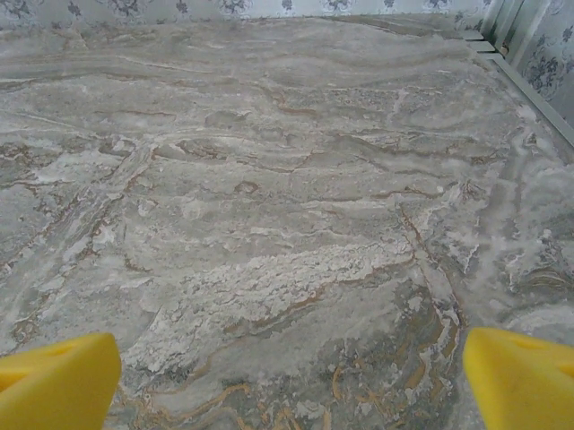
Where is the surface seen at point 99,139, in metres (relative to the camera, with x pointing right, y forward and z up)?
(-0.140, 0.257, 0.056)

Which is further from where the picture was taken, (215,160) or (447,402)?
(215,160)

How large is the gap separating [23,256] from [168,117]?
0.457ft

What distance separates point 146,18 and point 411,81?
0.297 m

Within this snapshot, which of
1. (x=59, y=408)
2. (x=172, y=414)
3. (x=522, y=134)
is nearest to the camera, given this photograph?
(x=59, y=408)

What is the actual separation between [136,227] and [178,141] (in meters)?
0.080

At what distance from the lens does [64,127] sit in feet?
0.873

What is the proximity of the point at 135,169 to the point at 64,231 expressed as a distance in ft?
0.195

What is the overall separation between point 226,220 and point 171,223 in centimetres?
3.2

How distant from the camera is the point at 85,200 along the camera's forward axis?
0.218m

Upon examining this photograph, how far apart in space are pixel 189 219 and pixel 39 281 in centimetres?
8.3

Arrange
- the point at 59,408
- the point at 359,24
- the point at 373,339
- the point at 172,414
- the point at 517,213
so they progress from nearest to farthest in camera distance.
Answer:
the point at 59,408 < the point at 172,414 < the point at 373,339 < the point at 517,213 < the point at 359,24

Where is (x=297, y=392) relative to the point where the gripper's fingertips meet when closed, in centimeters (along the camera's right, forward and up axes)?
(0.3, 5.5, -4.0)

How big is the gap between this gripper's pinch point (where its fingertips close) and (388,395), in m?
0.080

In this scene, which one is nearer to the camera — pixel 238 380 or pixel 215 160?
pixel 238 380

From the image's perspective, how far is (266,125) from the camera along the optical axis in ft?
0.877

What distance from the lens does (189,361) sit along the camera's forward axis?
0.513 feet

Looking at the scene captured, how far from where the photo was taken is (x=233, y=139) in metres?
0.257

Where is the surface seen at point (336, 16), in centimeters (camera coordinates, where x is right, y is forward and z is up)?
(5.6, 40.1, 23.0)

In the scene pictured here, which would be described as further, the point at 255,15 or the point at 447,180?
the point at 255,15

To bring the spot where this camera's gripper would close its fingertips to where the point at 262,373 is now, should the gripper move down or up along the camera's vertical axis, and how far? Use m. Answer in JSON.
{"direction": "down", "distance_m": 0.034}

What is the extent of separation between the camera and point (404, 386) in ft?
0.490

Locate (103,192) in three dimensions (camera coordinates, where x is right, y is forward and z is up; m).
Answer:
(-0.118, 0.223, 0.015)

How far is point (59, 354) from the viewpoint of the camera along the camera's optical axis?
0.079m

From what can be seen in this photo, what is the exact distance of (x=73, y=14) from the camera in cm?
38.0

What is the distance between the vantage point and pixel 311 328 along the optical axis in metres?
0.166

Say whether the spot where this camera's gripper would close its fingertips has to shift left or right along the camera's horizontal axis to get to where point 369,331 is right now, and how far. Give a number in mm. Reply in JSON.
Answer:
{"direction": "right", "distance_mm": 38}
